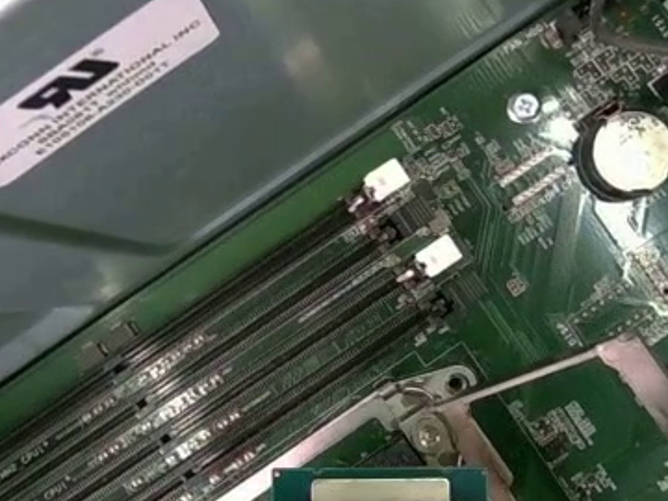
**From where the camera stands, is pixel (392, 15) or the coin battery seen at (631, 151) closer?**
Pixel (392, 15), it seems.

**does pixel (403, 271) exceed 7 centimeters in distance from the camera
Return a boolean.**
true

